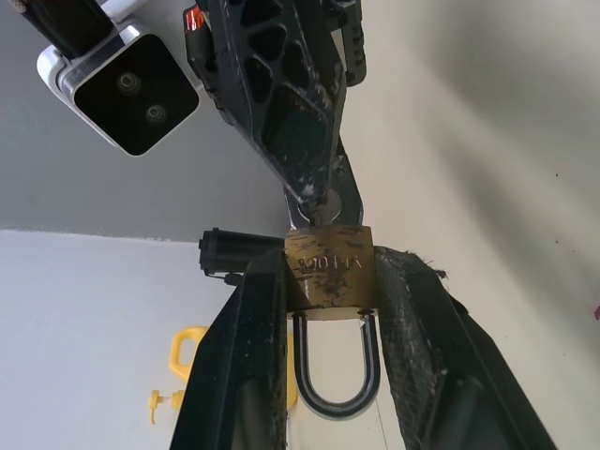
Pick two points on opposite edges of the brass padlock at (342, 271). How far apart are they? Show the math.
Real size ≈ 2.0 cm
Opposite edges: (293, 274), (375, 270)
Size in the image = √((375 − 293)² + (274 − 270)²) = 82 px
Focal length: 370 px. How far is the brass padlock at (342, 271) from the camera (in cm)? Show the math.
Depth = focal length × real size ÷ size in the image = 370 × 2.0 ÷ 82 = 9.0 cm
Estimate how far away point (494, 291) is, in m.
0.197
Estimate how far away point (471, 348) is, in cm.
6.1
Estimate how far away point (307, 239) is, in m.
0.094
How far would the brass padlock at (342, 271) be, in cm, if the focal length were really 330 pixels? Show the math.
Depth = focal length × real size ÷ size in the image = 330 × 2.0 ÷ 82 = 8.0 cm
